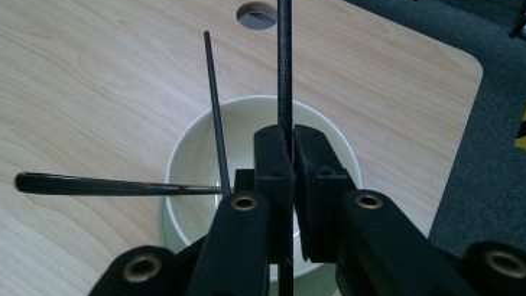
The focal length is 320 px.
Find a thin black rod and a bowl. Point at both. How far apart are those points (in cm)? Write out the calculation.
Thin black rod: pixel (33, 182), depth: about 13.4 cm
Bowl: pixel (247, 113), depth: about 22.9 cm
Difference across the image: about 9.5 cm
Depth difference = 22.9 - 13.4 = 9.5 cm
Total distance = sqrt(difference across the image^2 + depth difference^2) = sqrt(9.5^2 + 9.5^2) = 13.4 cm
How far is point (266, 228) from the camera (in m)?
0.062
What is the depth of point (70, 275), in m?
0.224
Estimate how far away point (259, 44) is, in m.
0.348
